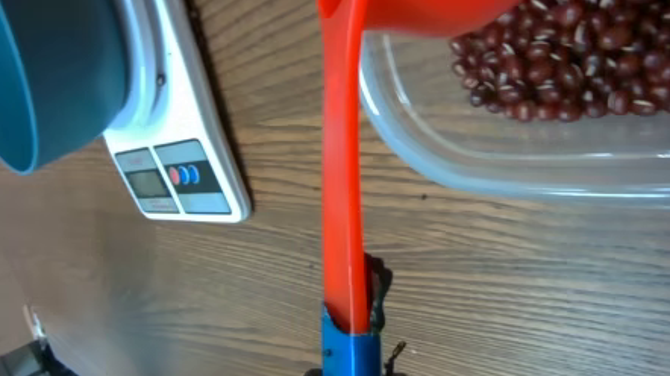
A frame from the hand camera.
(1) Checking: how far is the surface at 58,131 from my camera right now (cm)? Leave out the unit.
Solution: 28.5
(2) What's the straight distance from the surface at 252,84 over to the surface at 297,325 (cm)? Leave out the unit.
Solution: 17.2
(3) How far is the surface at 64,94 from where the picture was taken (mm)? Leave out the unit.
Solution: 275
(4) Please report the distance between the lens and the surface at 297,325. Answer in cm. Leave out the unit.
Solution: 35.6
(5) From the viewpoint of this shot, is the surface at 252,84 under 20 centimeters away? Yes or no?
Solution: no
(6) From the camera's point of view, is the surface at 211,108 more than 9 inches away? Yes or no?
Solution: yes
